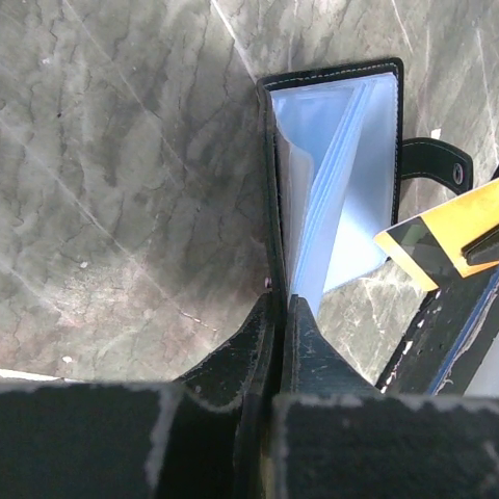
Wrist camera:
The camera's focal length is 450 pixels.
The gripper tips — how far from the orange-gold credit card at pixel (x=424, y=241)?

Approx. 6.1 centimeters

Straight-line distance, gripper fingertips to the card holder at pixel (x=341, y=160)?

Approx. 5.9 centimeters

